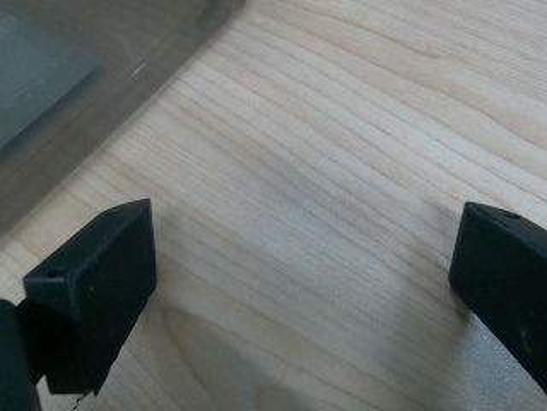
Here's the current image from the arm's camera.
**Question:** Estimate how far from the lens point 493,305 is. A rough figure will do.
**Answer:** 8 cm.

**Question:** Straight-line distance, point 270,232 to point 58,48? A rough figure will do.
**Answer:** 11 cm.

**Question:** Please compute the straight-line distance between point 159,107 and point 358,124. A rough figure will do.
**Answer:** 7 cm.

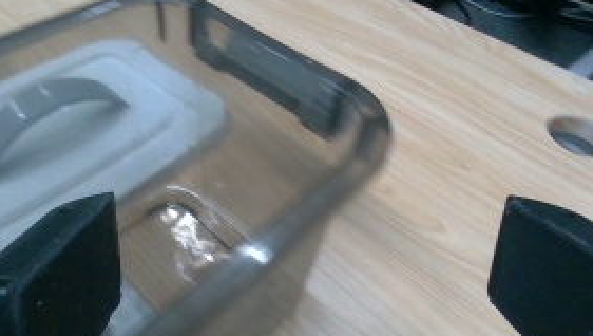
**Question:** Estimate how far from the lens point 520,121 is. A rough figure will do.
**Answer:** 39 cm.

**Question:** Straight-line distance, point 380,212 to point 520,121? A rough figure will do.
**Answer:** 16 cm.

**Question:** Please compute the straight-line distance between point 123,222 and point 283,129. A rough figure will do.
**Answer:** 13 cm.

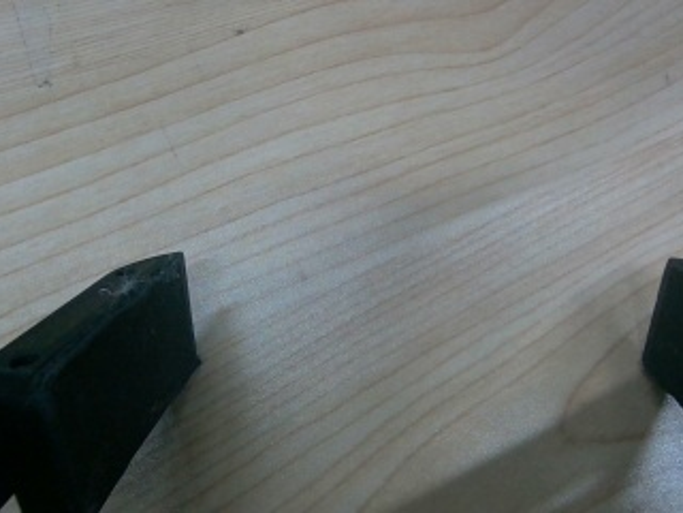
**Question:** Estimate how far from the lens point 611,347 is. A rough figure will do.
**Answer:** 9 cm.

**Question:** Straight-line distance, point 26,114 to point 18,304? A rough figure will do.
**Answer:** 6 cm.

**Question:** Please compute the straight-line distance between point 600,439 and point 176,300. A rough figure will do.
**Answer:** 8 cm.

